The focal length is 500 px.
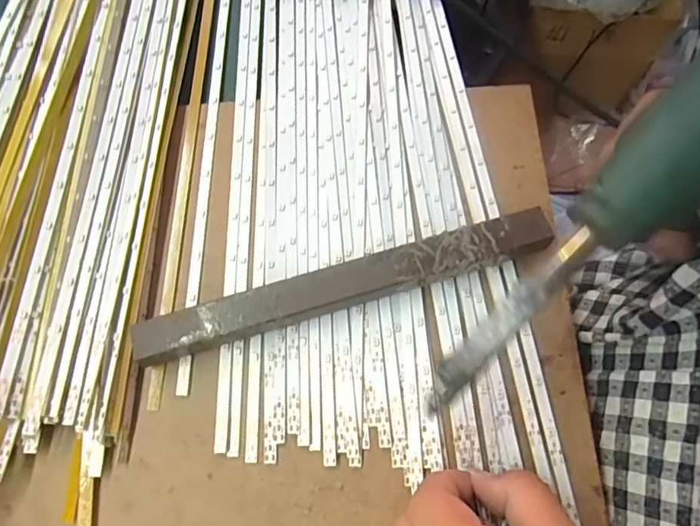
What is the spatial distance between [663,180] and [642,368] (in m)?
0.12

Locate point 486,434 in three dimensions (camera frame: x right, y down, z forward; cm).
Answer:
(6.8, 8.5, 24.7)

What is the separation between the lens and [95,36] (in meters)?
0.32

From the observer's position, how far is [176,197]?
28.8cm

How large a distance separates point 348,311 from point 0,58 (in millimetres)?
272

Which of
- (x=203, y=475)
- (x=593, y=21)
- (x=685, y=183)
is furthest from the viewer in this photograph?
(x=593, y=21)

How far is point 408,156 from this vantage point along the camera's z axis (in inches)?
11.76

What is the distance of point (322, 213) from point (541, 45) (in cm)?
82.1

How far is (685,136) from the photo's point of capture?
7.26 inches

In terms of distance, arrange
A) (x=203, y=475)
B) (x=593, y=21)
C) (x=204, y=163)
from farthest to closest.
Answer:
(x=593, y=21) → (x=204, y=163) → (x=203, y=475)

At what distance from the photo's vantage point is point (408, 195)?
28.8cm

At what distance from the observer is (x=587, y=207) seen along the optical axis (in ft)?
0.64

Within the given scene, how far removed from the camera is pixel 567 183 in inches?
42.92

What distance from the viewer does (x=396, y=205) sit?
28.7 cm

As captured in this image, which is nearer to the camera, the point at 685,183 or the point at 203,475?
the point at 685,183

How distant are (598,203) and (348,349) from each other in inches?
5.24

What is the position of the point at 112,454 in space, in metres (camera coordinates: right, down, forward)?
(-0.116, 0.094, 0.240)

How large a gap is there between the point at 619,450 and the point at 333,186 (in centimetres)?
20.6

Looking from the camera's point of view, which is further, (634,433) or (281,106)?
(281,106)

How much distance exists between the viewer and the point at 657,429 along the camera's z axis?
0.24 meters

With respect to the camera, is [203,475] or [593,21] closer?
[203,475]

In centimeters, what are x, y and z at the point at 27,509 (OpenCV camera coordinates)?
(-15.5, 11.9, 23.4)

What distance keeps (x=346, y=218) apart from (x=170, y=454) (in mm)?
153
